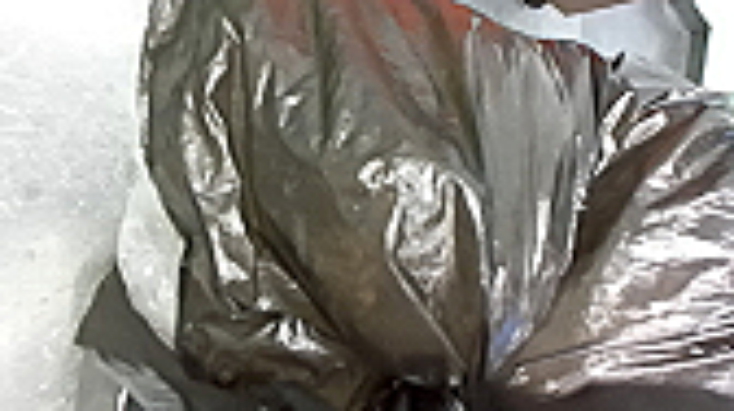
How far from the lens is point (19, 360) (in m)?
0.559

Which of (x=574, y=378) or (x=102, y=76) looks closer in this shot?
(x=574, y=378)

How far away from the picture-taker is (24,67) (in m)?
0.539

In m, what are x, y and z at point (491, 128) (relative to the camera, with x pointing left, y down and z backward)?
(-0.041, -0.025, -0.129)

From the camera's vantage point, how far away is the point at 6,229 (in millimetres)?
539

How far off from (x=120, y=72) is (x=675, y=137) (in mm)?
701

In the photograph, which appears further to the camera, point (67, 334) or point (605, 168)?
point (67, 334)

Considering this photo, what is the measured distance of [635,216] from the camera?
12.9 cm

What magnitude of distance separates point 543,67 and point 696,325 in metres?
0.095

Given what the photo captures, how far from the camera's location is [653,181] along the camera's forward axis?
13.2 cm

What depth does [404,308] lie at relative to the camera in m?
0.122

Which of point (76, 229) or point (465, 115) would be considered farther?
point (76, 229)

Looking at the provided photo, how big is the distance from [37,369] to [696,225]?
0.768 meters

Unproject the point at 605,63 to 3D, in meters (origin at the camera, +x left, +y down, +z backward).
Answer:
(-0.095, -0.057, -0.158)

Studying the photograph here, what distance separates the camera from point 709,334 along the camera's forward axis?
121 mm

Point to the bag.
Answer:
[329, 207]

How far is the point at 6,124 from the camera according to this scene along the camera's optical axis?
53.2 centimetres
